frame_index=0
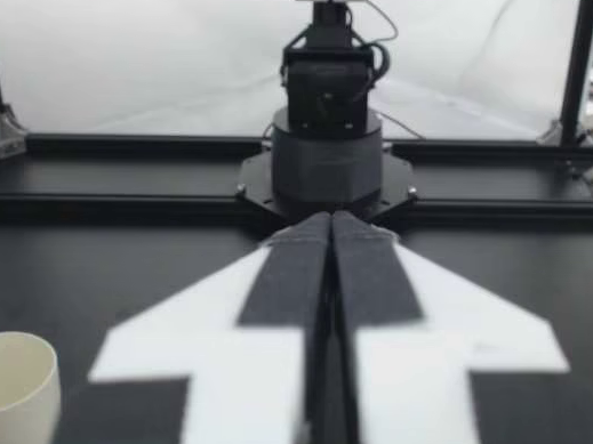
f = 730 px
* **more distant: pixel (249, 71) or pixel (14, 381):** pixel (249, 71)
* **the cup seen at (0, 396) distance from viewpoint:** 458 millimeters
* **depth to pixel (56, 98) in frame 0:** 821 millimeters
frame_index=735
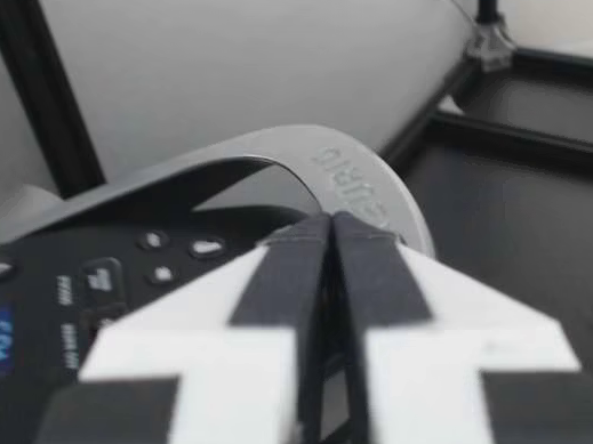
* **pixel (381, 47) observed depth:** 589 millimeters
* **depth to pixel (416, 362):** 63 millimeters
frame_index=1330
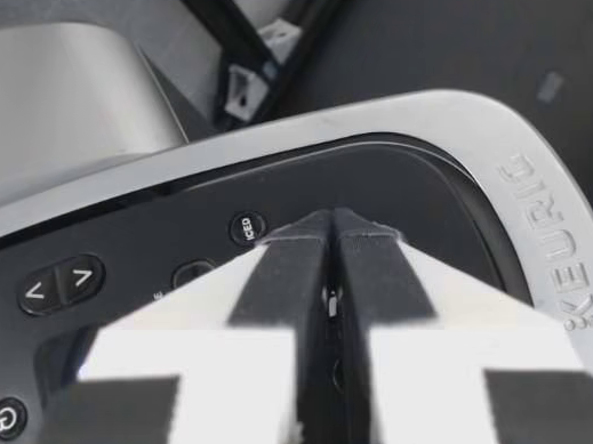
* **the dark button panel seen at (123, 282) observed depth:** 169 millimeters
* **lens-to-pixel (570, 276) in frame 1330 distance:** 160 millimeters
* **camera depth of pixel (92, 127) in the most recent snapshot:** 199 millimeters
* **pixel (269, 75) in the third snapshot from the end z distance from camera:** 828 millimeters
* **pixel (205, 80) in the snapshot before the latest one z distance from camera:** 460 millimeters
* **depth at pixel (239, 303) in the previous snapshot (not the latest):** 77 millimeters
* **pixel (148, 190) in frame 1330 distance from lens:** 176 millimeters
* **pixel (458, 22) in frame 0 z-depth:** 806 millimeters
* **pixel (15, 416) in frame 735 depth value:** 158 millimeters
